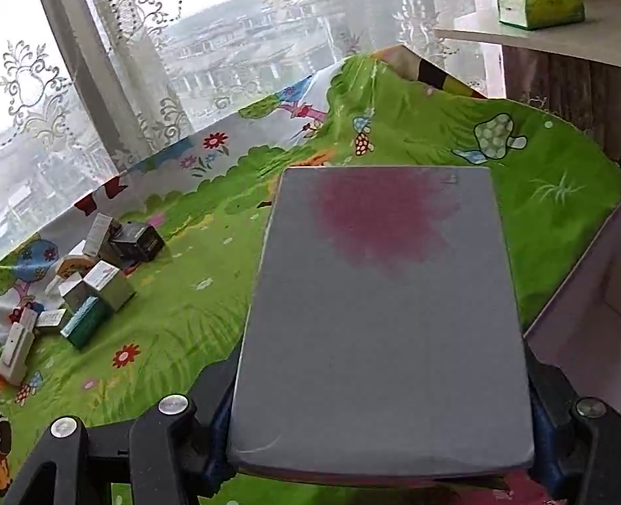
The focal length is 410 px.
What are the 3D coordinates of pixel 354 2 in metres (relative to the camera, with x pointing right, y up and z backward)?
(0.070, 0.492, -0.694)

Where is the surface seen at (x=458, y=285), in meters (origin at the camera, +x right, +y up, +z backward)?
(0.035, -0.008, -0.092)

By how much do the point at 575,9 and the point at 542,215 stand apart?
448 mm

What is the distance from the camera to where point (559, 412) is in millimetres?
68

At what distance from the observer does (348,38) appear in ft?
2.24

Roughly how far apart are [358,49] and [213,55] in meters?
0.27

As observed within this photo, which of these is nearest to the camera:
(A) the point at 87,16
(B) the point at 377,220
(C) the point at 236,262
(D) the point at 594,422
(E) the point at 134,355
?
(D) the point at 594,422

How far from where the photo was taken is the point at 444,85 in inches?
18.68

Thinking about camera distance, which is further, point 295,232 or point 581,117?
point 581,117

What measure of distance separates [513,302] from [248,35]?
747mm

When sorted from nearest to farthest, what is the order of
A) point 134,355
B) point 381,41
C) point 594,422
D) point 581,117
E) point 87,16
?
point 594,422 → point 134,355 → point 87,16 → point 381,41 → point 581,117

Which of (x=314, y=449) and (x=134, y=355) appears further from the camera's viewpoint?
(x=134, y=355)

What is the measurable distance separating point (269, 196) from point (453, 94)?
0.28 m

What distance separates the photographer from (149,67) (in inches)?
25.21

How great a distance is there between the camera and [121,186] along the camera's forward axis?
0.67m

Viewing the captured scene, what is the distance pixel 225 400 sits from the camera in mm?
86

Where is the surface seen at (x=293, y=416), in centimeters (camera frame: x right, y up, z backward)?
(-0.4, -3.4, -8.1)

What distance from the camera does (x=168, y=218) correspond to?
62.8cm

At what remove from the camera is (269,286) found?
0.10 metres

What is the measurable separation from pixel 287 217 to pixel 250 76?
27.54 inches

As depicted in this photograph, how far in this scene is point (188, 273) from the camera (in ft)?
1.60

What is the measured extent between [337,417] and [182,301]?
1.319 ft

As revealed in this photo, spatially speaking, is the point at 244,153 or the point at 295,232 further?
the point at 244,153
